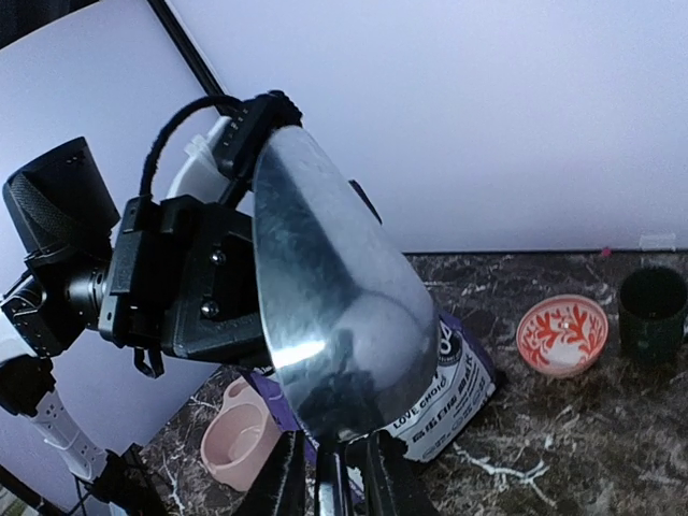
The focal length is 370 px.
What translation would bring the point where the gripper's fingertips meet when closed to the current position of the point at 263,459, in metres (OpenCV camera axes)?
(-0.103, 0.241, 0.385)

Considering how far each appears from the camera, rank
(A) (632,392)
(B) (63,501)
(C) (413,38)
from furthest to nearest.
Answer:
(B) (63,501) > (C) (413,38) > (A) (632,392)

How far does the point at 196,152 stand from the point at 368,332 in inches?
5.67

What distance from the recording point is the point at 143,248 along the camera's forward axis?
0.137 meters

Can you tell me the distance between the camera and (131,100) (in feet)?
2.390

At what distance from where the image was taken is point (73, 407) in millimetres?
630

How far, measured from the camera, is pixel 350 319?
0.091m

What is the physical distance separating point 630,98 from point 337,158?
1.927 ft

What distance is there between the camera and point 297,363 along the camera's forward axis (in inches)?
3.59

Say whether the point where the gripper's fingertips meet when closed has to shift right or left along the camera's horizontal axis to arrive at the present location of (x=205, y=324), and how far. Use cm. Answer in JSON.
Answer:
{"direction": "left", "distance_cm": 5.1}

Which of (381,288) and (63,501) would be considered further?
(63,501)

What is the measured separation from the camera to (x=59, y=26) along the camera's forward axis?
22.85 inches

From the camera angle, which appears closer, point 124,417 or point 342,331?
point 342,331

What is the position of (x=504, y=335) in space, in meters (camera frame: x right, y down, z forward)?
(0.243, 0.110, 0.481)

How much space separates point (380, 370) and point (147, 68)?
0.948 m

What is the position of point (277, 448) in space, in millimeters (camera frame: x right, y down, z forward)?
(-14, 46, 80)

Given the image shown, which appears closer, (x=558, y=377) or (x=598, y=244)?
(x=558, y=377)

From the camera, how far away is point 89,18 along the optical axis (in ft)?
2.058

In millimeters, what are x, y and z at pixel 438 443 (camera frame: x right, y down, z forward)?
(108, 191, 339)

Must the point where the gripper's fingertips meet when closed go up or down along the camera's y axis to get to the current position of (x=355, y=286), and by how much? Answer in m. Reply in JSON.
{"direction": "up", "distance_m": 0.045}

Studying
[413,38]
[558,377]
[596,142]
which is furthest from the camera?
[413,38]

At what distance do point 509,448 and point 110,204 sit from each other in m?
0.439

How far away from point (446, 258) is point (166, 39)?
0.870 metres

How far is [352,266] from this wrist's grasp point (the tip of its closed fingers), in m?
0.051

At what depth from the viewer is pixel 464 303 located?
582 millimetres

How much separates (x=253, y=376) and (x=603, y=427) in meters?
0.377

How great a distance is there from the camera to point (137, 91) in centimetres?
73.5
